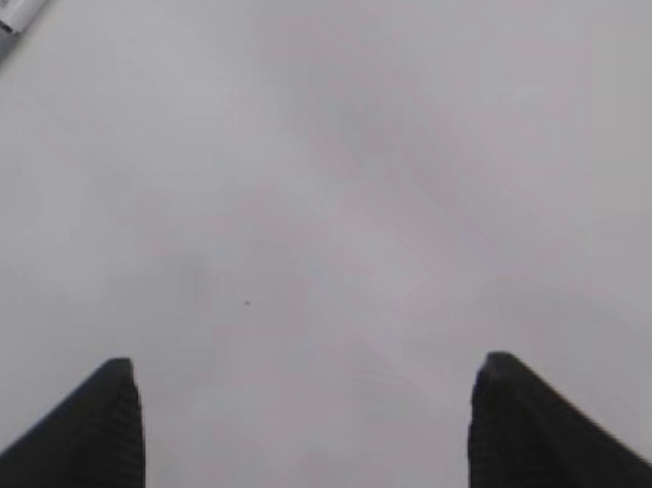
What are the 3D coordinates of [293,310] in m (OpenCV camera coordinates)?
(-0.013, 0.026, 0.284)

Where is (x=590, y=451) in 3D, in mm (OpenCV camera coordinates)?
(31, 25, 88)

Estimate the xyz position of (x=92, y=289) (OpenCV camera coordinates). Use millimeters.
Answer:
(-90, 18, 281)

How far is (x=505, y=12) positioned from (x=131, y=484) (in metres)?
0.21

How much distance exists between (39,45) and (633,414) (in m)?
0.27

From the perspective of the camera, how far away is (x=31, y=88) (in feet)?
0.87

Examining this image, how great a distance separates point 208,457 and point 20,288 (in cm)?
10.0

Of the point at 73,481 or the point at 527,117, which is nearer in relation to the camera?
the point at 73,481

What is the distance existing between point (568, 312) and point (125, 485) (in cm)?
21.7

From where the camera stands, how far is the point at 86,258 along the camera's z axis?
27.8 cm

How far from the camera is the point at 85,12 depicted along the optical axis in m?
0.26

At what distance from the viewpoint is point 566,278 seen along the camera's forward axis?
0.28 metres

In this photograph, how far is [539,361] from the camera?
0.953 feet

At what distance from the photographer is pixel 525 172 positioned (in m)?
0.27

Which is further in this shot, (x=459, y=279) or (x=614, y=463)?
(x=459, y=279)

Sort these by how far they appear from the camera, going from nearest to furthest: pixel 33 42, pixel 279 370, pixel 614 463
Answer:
pixel 614 463 < pixel 33 42 < pixel 279 370

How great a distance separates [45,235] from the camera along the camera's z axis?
27.6 cm

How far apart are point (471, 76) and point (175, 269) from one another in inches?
5.22

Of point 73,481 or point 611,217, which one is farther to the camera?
point 611,217

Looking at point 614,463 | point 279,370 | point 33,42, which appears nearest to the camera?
point 614,463

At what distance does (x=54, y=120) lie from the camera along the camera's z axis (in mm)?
267

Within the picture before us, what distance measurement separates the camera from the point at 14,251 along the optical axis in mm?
277

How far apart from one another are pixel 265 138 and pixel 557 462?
0.20 meters
